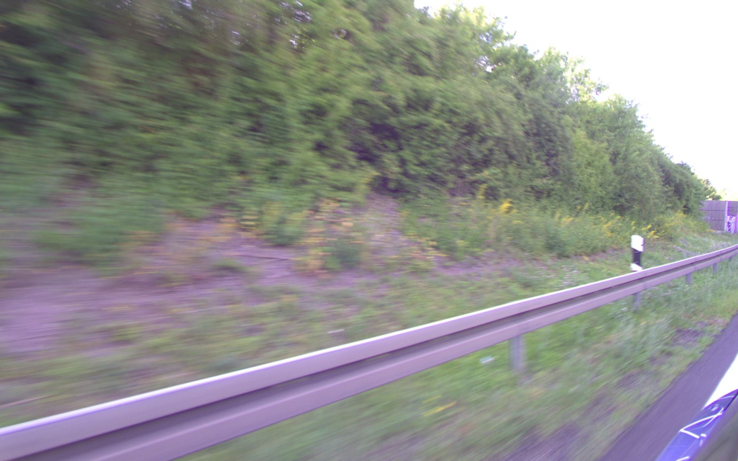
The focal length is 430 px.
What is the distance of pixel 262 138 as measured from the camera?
22.2ft

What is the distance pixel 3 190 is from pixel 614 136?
2299 centimetres

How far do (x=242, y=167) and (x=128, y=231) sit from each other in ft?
8.67

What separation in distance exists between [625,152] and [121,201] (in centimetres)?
2154

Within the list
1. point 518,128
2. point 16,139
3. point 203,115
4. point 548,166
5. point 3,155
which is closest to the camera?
point 3,155

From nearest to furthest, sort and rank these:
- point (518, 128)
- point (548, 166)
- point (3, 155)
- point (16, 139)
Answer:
point (3, 155) → point (16, 139) → point (518, 128) → point (548, 166)

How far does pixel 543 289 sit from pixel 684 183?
87.1ft

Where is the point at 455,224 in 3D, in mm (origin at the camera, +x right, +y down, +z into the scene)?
(1888, -123, 9389)

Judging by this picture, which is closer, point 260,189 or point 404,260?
point 260,189

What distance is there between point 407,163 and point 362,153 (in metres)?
1.19

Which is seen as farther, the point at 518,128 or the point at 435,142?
the point at 518,128

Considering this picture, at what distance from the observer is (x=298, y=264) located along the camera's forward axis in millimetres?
5870

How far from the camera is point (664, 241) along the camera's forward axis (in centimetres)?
1923

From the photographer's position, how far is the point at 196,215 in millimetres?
5880

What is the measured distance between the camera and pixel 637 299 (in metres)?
6.98

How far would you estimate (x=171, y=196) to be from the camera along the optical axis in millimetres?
5880

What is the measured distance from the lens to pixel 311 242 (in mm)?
6723

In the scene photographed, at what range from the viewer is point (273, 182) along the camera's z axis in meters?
6.63

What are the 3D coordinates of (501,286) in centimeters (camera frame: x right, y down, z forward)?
(243, 100, 797)

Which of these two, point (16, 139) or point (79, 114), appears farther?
point (79, 114)

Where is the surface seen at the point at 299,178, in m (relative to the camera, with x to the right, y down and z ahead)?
(-1.26, -0.91, 7.62)

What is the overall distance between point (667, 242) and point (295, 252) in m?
19.8

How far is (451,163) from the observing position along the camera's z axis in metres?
10.6
